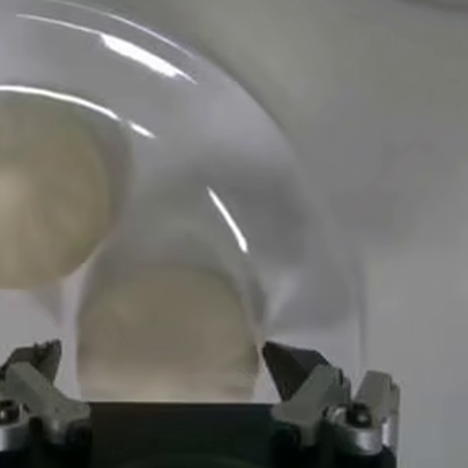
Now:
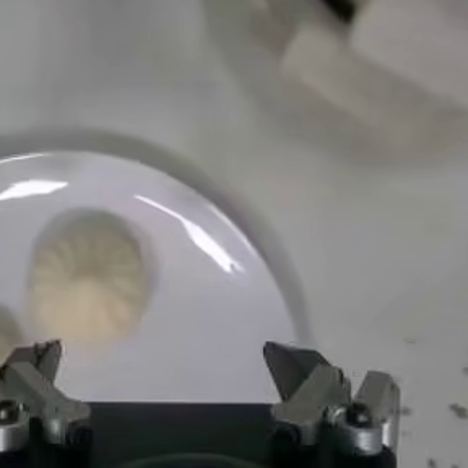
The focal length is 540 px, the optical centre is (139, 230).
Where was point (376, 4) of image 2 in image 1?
out of view
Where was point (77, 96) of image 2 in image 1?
out of view
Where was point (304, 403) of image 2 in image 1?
on the gripper
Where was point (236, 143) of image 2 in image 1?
out of view
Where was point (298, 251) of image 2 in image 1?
[324, 134]
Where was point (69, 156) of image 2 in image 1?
out of view
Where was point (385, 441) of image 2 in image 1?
on the gripper
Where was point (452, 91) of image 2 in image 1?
out of view
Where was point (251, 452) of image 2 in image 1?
on the gripper
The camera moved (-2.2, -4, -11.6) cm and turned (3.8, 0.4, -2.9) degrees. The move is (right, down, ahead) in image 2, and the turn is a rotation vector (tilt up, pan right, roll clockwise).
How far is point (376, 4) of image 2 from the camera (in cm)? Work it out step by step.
Match in image 1: out of view, so can't triangulate
Estimated depth ≈ 21.0 cm
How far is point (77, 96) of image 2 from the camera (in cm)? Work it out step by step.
Match in image 1: out of view, so can't triangulate
Estimated depth ≈ 39.7 cm
